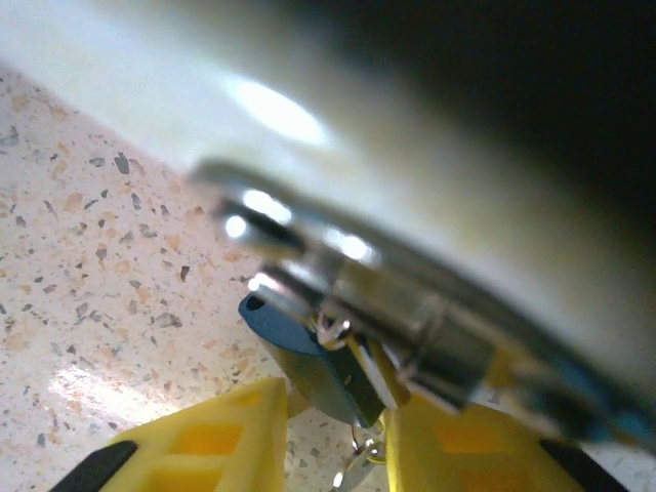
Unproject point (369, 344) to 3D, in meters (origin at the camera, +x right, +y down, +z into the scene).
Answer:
(0.007, 0.016, 0.068)

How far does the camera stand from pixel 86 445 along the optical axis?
0.095 m

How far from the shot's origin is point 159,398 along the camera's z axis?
0.311ft

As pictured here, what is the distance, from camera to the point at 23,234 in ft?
0.309

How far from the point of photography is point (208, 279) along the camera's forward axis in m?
0.095

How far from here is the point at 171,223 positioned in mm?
94

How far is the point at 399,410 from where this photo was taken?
7.5 centimetres

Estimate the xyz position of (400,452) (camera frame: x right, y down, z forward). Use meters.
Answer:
(0.013, 0.037, 0.073)

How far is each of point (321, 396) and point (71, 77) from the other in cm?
9.2

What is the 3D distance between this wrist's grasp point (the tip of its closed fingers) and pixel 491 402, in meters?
0.037

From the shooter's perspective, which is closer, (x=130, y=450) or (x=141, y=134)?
(x=130, y=450)

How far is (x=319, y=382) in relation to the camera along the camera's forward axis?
0.258 feet

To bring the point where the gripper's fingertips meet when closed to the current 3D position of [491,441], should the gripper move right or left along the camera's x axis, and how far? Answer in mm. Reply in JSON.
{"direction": "right", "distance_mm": 26}

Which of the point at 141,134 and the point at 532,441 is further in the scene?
the point at 141,134

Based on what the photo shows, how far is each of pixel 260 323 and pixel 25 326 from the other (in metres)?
0.061

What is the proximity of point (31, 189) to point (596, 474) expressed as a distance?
12.3 centimetres

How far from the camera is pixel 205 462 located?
0.058 meters

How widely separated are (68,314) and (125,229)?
0.081 feet

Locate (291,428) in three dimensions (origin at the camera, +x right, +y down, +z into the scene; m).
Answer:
(-0.009, 0.043, 0.095)

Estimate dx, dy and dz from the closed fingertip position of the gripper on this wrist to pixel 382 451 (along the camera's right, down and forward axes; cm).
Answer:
(1.1, 1.3, 0.2)

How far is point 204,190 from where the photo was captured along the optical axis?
9.3 cm

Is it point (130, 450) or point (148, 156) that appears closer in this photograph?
point (130, 450)

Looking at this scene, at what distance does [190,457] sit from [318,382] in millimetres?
28

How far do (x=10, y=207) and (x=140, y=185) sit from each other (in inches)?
1.24
